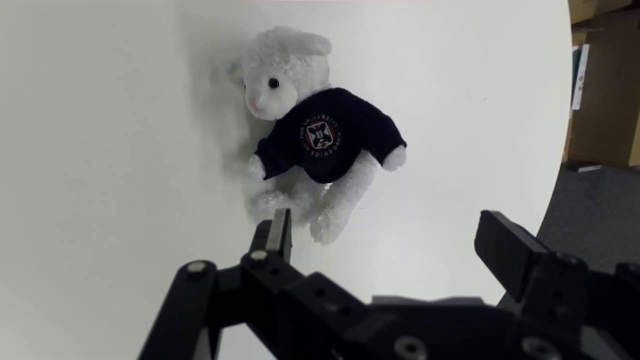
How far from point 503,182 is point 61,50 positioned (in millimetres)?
761

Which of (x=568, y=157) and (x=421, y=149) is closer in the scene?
(x=421, y=149)

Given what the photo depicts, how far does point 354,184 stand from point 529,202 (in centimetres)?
50.5

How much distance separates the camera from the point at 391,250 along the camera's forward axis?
2.093ft

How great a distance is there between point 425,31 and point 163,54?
40.1 cm

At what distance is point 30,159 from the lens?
0.41m

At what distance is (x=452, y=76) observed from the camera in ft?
1.96

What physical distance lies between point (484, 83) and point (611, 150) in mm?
1259

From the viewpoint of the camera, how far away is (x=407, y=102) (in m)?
0.58

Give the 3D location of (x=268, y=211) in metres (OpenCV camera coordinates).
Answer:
(-0.067, 0.046, 0.500)

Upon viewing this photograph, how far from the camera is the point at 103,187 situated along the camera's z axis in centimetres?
44.4

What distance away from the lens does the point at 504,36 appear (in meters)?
0.62

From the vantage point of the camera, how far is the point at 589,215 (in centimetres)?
216.1

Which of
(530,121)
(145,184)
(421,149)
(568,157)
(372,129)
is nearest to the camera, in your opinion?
(372,129)

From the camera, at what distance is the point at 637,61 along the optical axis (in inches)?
53.86

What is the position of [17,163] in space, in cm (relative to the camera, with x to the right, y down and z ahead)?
(-35.1, -1.9, 40.5)

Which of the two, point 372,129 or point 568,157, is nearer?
point 372,129
